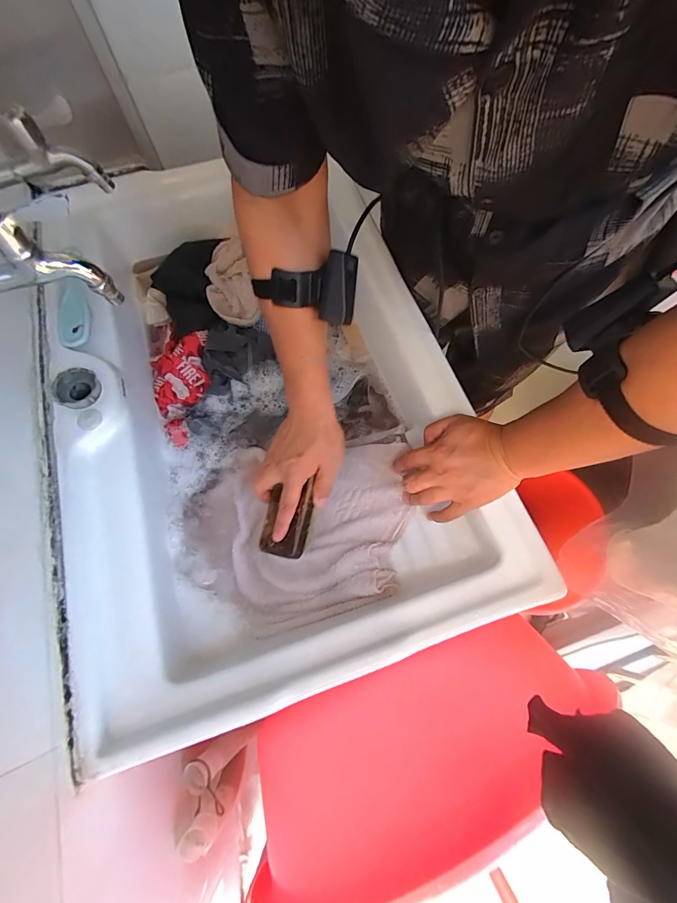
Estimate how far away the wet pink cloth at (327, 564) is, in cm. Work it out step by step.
Endpoints: (184, 522), (407, 522)
Actual size ≈ 29.8 cm
Apparent size = 407 - 184 = 223 px
Focal length ≈ 380 px
Distance from the camera = focal length * actual size / apparent size = 380 * 29.8 / 223 = 50.8 cm
